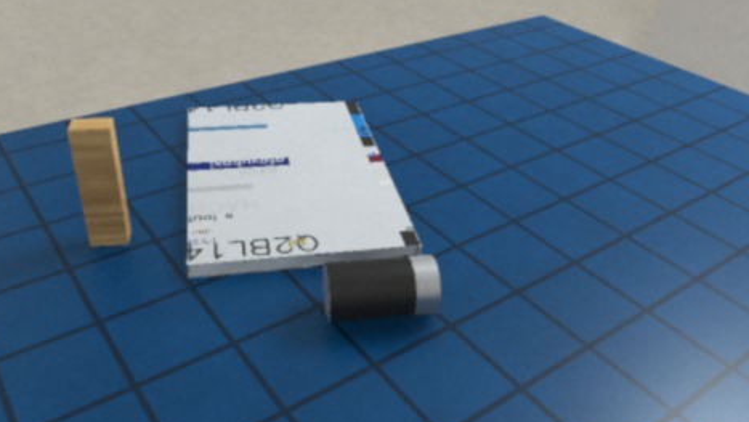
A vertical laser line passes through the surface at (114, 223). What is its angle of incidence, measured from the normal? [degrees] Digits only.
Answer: 90
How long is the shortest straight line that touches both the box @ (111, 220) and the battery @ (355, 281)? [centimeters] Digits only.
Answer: 13
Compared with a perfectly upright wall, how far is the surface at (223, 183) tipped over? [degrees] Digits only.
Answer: 90
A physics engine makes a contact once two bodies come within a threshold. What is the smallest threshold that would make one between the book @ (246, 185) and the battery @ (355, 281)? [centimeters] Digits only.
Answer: 3
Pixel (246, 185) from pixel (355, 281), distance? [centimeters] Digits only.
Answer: 15
